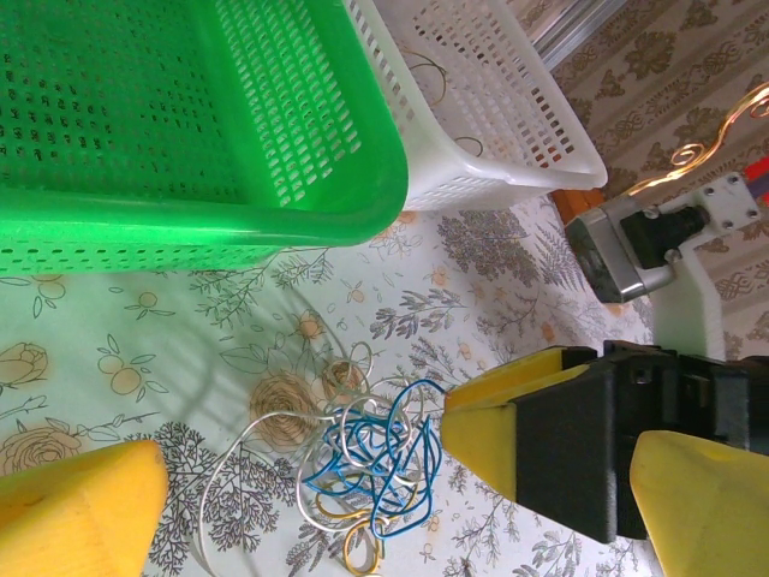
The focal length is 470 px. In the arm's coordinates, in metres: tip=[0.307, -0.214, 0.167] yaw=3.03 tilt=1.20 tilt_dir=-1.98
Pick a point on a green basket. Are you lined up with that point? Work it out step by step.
Green basket: pixel (180, 132)
Going straight down, the gripper lands at: (179, 552)
Error right in the picture ≈ -0.060 m
Error up in the picture ≈ 0.220 m
Picture right, in the arm's axes = (cos(yaw), sin(yaw)) = (cos(3.03), sin(3.03)) = (-0.994, 0.111)
Picture up, in the arm's axes = (-sin(yaw), cos(yaw)) = (-0.111, -0.994)
Move = error right * picture right + error up * picture up = -0.060 * (-0.994, 0.111) + 0.220 * (-0.111, -0.994) = (0.035, -0.225) m
Target = tip + move = (0.307, -0.214) + (0.035, -0.225) = (0.342, -0.439) m
Length of the move = sqrt(0.035^2 + (-0.225)^2) = 0.228 m
Lined up (within 0.02 m)? 0.228 >= 0.02, so no
